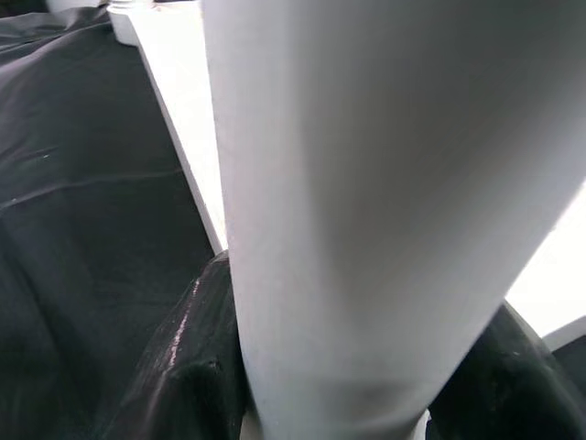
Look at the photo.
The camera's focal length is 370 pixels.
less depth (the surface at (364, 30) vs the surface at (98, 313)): surface at (364, 30)
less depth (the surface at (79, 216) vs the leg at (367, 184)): leg at (367, 184)
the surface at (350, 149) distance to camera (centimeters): 5
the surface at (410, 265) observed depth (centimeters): 6
